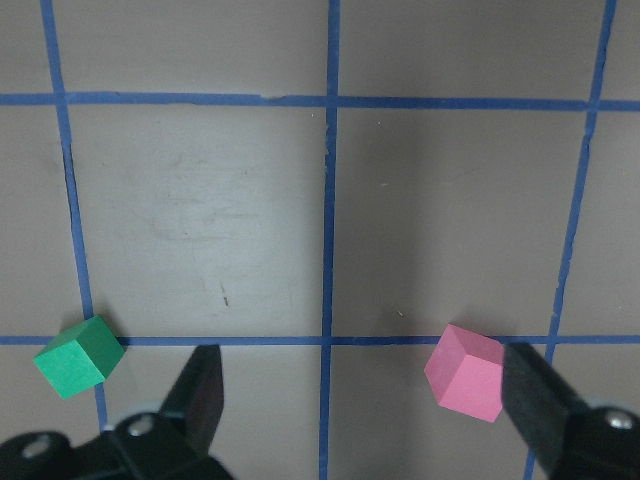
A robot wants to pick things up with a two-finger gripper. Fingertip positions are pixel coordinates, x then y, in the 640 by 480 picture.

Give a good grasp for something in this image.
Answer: [[421, 360], [505, 379]]

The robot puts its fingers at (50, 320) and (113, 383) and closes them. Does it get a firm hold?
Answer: Yes

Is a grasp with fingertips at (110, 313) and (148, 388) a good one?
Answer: No

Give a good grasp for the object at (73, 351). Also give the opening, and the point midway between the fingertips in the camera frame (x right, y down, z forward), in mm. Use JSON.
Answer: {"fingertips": [[44, 342], [124, 362]], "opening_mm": 78, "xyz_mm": [-238, 112, 457]}

